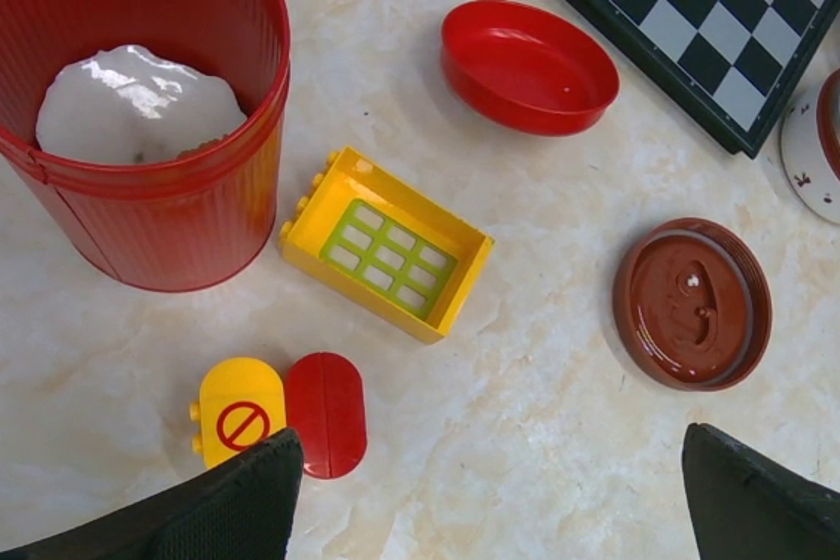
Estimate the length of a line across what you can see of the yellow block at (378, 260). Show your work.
Real size ≈ 6.9 cm
Edge pixels: (355, 298), (421, 195)
Size in pixels = √((421 - 355)² + (298 - 195)²) = 122 px
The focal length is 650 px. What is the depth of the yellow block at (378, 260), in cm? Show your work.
Distance = focal length · real size / size in pixels = 650 · 6.9 / 122 = 36.8 cm
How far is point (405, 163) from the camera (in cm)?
38.7
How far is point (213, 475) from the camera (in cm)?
11.1
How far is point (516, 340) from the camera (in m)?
0.395
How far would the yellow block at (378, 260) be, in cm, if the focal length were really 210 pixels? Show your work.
Distance = focal length · real size / size in pixels = 210 · 6.9 / 122 = 11.9 cm
